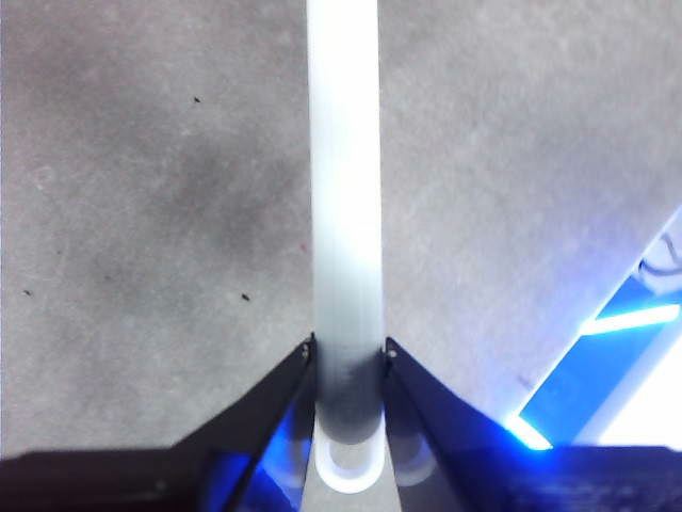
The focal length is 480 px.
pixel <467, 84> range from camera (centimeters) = 28.3
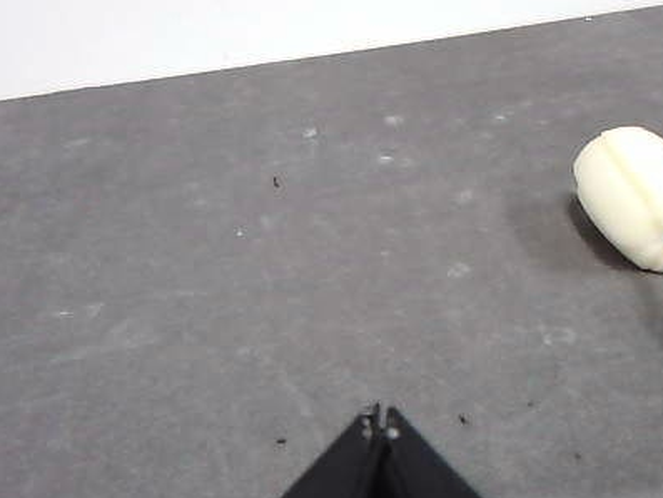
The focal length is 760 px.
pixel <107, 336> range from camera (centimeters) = 37.7
